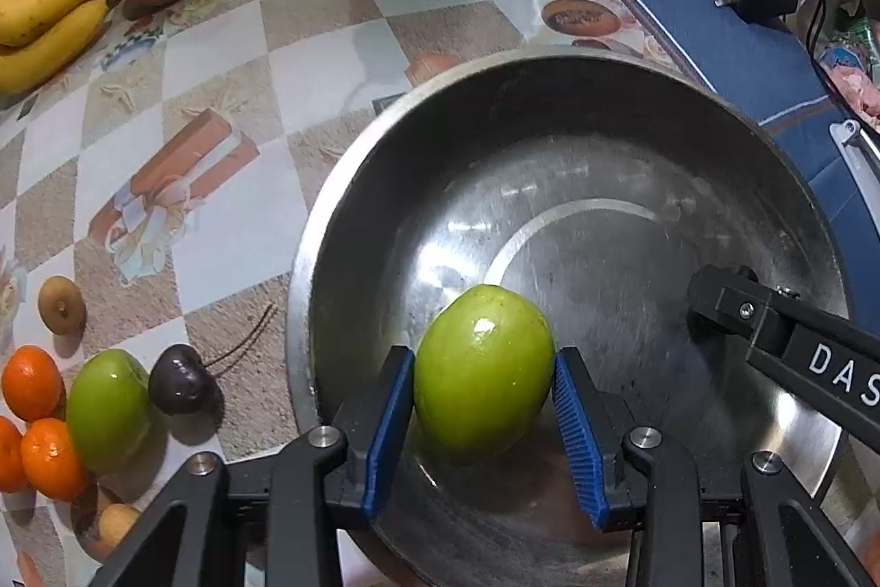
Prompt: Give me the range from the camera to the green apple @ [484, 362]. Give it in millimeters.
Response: Approximately 103 millimeters

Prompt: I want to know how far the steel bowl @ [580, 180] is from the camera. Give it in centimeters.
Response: Approximately 18.3 centimeters

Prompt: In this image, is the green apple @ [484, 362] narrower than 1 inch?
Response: No

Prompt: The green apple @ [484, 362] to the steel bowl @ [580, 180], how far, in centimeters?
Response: Approximately 10.8 centimeters

